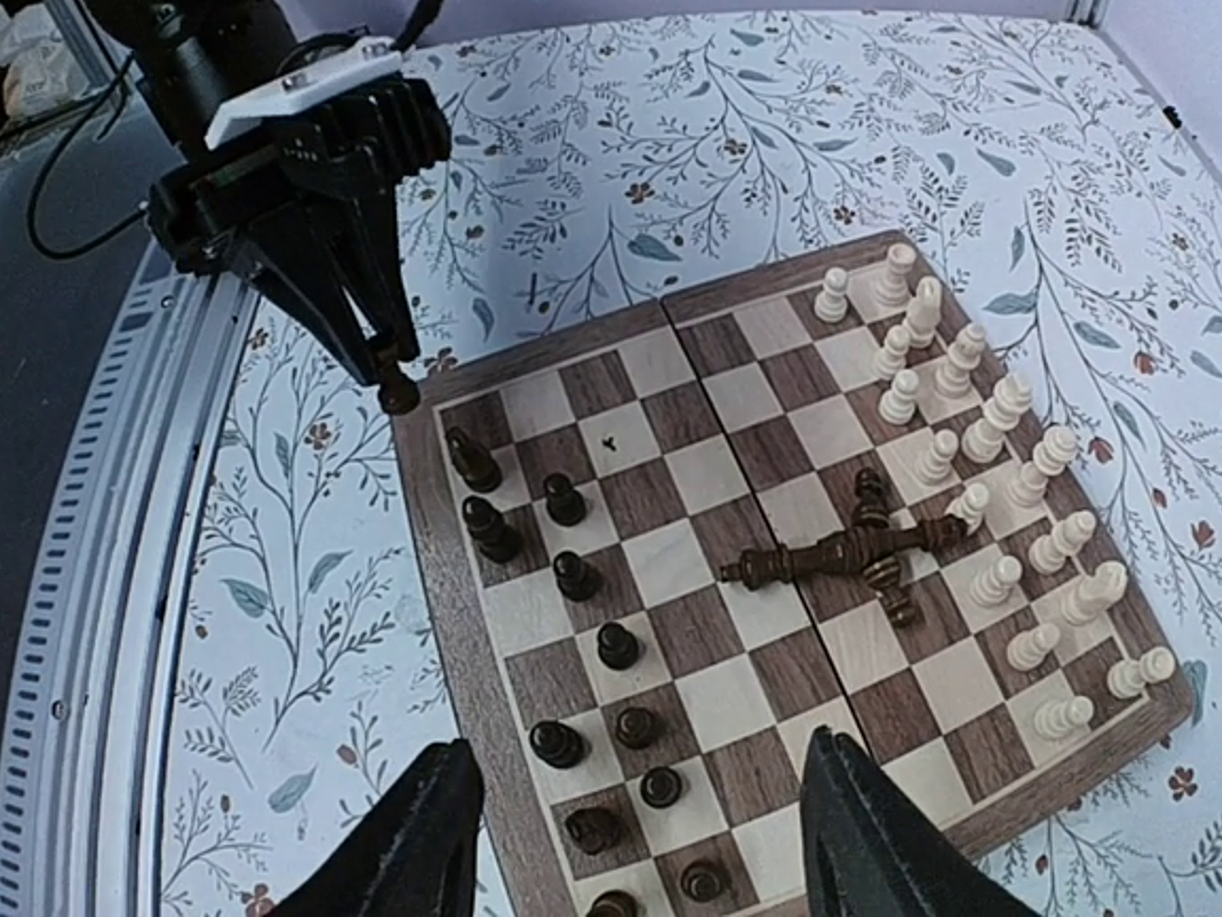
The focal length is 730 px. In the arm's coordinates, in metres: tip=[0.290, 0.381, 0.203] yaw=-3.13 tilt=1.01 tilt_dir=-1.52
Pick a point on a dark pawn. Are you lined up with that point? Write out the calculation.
Dark pawn: pixel (565, 504)
Spot straight below the gripper: (665, 799)
Offset right in the image ≈ -0.037 m
Offset up in the image ≈ 0.116 m
Image right, in the arm's axes = (cos(yaw), sin(yaw)) = (cos(-3.13), sin(-3.13)) = (-1.000, -0.012)
Image up, in the arm's axes = (-sin(yaw), cos(yaw)) = (0.012, -1.000)
Move = offset right · image right + offset up · image up = -0.037 · (-1.000, -0.012) + 0.116 · (0.012, -1.000) = (0.038, -0.116) m
Goal = tip + move = (0.290, 0.381) + (0.038, -0.116) = (0.328, 0.265) m
Distance to move = √(0.038² + (-0.116)²) = 0.122 m
Lined up (within 0.02 m)? 0.122 ≥ 0.02, so no
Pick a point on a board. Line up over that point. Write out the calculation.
Board: pixel (711, 419)
Spot straight below the gripper: (665, 799)
Offset right in the image ≈ 0.026 m
Offset up in the image ≈ 0.159 m
Image right, in the arm's axes = (cos(yaw), sin(yaw)) = (cos(-3.13), sin(-3.13)) = (-1.000, -0.012)
Image up, in the arm's axes = (-sin(yaw), cos(yaw)) = (0.012, -1.000)
Move = offset right · image right + offset up · image up = 0.026 · (-1.000, -0.012) + 0.159 · (0.012, -1.000) = (-0.024, -0.159) m
Goal = tip + move = (0.290, 0.381) + (-0.024, -0.159) = (0.266, 0.222) m
Distance to move = √((-0.024)² + (-0.159)²) = 0.161 m
Already lined up (within 0.02 m)? 0.161 ≥ 0.02, so no
